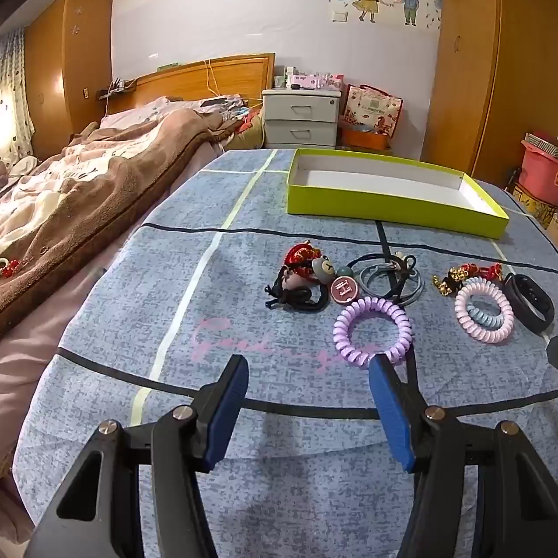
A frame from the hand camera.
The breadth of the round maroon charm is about 20 mm.
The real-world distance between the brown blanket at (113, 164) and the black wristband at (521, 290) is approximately 942 mm.
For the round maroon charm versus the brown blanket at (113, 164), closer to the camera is the round maroon charm.
